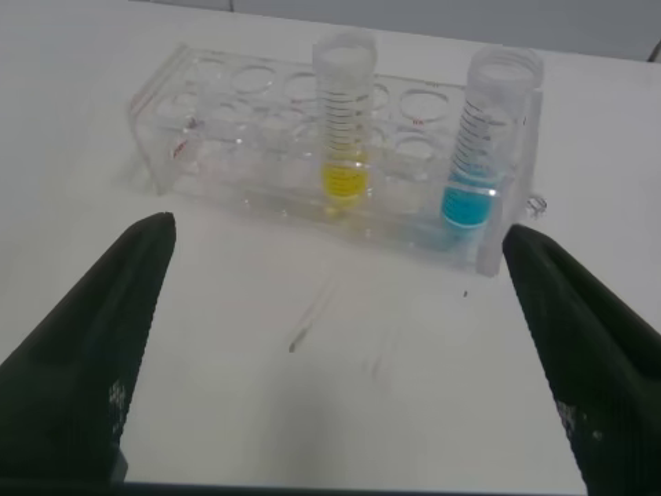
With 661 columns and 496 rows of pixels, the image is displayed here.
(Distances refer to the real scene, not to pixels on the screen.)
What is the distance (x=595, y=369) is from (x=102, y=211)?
32.1 cm

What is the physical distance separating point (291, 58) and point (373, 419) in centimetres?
33.0

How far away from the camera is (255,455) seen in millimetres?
222

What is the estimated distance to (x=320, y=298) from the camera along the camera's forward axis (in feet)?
0.89

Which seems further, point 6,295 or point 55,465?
point 6,295

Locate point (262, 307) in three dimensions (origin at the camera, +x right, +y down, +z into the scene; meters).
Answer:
(-0.042, 0.036, 0.269)

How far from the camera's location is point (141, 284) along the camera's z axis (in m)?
0.10

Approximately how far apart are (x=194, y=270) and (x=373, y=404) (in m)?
0.14

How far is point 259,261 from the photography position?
28.9cm

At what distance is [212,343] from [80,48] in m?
0.37

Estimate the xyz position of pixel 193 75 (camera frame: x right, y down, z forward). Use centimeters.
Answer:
(-9.1, -11.5, 29.2)

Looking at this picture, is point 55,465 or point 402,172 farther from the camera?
point 402,172

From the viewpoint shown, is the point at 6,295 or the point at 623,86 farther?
the point at 623,86

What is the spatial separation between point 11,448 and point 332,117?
0.20 meters

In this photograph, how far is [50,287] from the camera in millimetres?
281

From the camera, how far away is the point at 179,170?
1.085 feet

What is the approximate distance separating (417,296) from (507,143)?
0.10 m

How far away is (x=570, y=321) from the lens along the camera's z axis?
0.09m

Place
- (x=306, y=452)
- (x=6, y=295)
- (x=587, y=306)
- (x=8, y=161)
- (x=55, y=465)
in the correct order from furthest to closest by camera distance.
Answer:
(x=8, y=161) → (x=6, y=295) → (x=306, y=452) → (x=587, y=306) → (x=55, y=465)

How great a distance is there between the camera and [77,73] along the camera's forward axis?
16.42 inches

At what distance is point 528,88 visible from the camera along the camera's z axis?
202mm

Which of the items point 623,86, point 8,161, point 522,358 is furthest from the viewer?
point 623,86

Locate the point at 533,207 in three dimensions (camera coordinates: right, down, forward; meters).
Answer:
(0.138, -0.028, 0.314)
